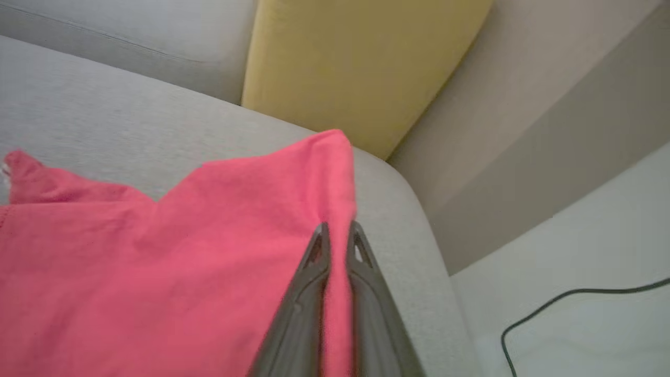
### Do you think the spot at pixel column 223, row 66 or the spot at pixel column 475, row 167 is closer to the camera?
The spot at pixel column 475, row 167

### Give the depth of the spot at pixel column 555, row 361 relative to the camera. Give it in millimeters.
435 mm

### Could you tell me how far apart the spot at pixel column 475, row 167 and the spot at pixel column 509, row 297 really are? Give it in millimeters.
336 mm

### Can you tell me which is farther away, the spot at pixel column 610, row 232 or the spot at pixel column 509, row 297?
The spot at pixel column 509, row 297

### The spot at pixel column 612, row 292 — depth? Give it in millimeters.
375 mm

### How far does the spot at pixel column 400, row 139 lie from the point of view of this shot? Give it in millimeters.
508 mm

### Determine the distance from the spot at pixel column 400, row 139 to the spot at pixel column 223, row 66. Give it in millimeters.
353 mm

